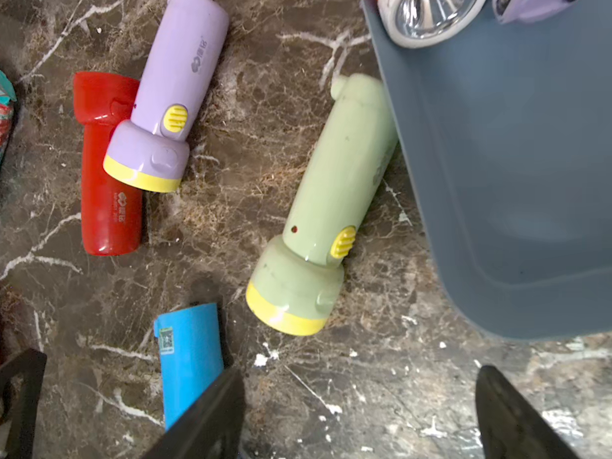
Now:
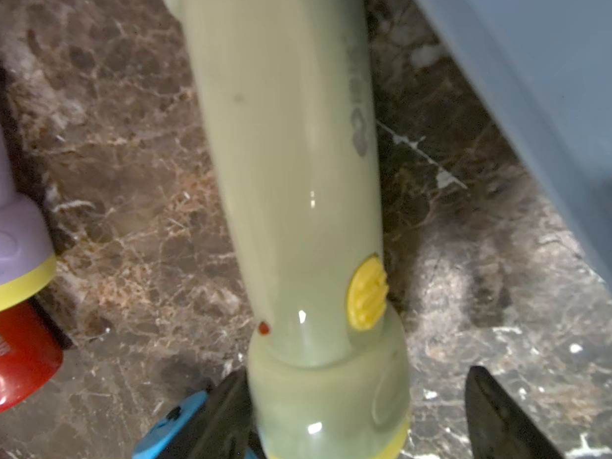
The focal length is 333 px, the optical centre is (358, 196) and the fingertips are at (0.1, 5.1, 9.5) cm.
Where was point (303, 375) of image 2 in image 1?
[299, 260]
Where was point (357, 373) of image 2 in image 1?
[322, 274]
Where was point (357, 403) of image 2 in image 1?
[315, 286]
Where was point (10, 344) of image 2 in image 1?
[126, 218]
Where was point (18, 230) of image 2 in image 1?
[181, 156]
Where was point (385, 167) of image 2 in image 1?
[378, 200]
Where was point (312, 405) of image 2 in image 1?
[297, 278]
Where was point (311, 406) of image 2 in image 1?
[297, 279]
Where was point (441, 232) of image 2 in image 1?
[392, 245]
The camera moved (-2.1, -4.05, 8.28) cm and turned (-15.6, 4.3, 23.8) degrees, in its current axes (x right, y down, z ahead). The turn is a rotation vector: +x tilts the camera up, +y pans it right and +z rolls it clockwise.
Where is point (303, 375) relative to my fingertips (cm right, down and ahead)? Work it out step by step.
Same point in image 1: (299, 260)
Lens distortion: small
Without the rotation = (299, 260) rotated by (15.6, -4.3, -23.8) degrees = (287, 195)
Shift in y = 195 - 375 = -180 px
Pixels from centre = 195 - 196 = -1 px
Depth = (focal length · move down - pixels from centre · move ahead) / shift = (333 · (-4.05) - (-1) · 8.28) / (-180) = (-1348.65 - (-8.28)) / (-180) = -1340.37 / (-180) = 7.4 cm
Right of the camera ≈ -1.2 cm
Down from the camera ≈ 3.7 cm
From the fingertips = (right, down, depth) - fingertips = (-1.2, 3.7, 7.4) - (0.1, 5.1, 9.5) = (-1.3, -1.4, -2.1) cm
Would the fingertips close on that exact spot? no
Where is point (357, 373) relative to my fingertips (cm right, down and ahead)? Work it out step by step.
Same point in image 1: (322, 274)
Lens distortion: small
Without the rotation = (322, 274) rotated by (15.6, -4.3, -23.8) degrees = (314, 197)
Shift in y = 197 - 373 = -176 px
Pixels from centre = 197 - 196 = 1 px
Depth = (focal length · move down - pixels from centre · move ahead) / shift = (333 · (-4.05) - 1 · 8.28) / (-176) = (-1348.65 - 8.28) / (-176) = -1356.93 / (-176) = 7.7 cm
Right of the camera ≈ 0.0 cm
Down from the camera ≈ 3.8 cm
From the fingertips = (right, down, depth) - fingertips = (0.0, 3.8, 7.7) - (0.1, 5.1, 9.5) = (-0.1, -1.3, -1.8) cm
Would the fingertips close on that exact spot? no
